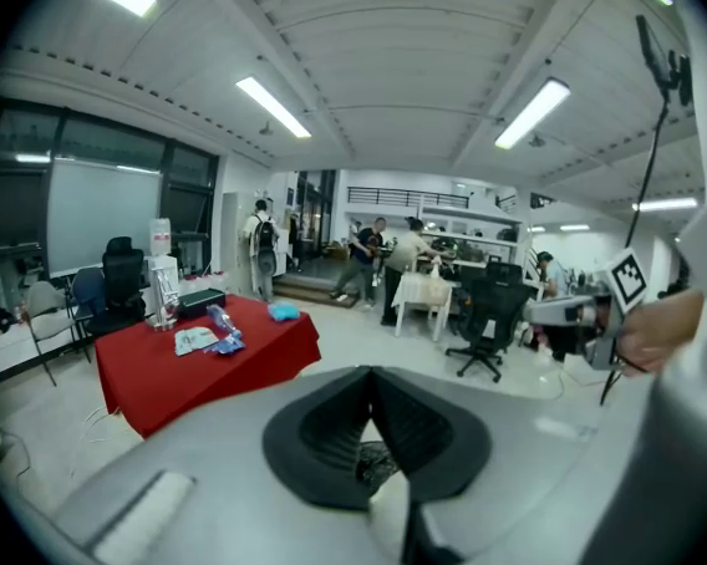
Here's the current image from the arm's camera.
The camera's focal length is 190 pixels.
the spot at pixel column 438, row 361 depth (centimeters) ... 182
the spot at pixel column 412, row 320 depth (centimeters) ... 285
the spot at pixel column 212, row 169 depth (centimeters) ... 267
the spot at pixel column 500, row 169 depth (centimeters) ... 276
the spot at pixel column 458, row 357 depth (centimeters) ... 187
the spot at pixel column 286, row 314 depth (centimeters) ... 86
